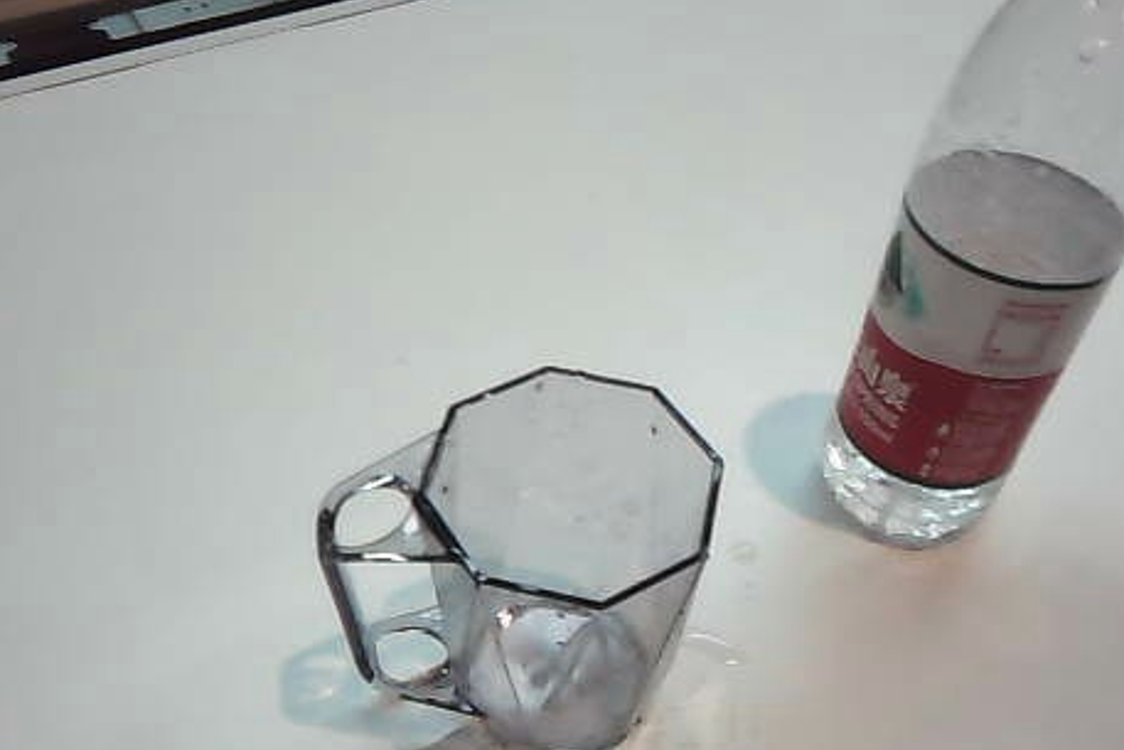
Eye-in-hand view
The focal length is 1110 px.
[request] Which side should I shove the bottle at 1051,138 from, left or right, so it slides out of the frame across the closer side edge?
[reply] Left.
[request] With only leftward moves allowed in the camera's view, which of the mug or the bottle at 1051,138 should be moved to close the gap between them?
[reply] The bottle.
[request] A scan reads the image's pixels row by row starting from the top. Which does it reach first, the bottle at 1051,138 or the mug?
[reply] The bottle.
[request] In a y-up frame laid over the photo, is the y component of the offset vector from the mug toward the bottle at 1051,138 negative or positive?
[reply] Positive.
